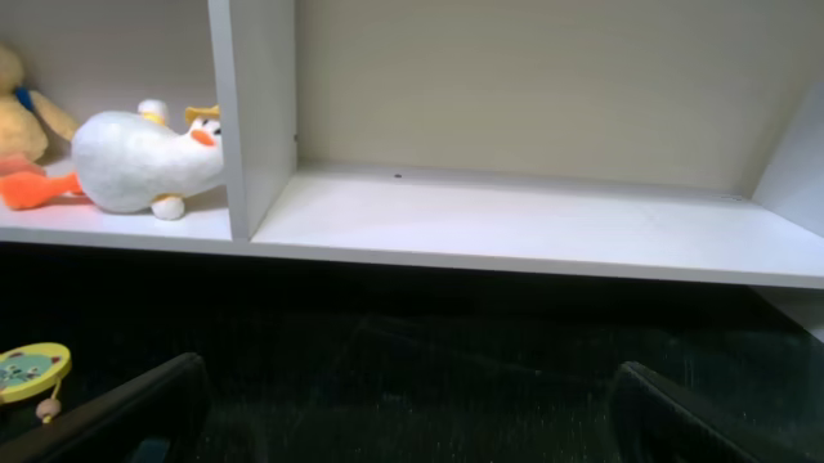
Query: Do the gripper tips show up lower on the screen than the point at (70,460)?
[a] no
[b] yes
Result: [a]
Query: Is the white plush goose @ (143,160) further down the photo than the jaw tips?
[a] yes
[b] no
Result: [b]
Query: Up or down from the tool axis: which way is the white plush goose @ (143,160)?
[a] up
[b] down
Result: [b]
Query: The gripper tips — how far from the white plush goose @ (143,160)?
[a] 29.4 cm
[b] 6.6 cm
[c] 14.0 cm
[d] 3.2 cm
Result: [a]
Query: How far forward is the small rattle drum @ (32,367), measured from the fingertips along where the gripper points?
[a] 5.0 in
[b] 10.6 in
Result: [a]
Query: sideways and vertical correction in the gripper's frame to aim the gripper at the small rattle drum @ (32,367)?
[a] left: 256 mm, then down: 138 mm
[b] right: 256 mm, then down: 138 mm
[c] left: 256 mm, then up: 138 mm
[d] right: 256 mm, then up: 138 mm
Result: [a]
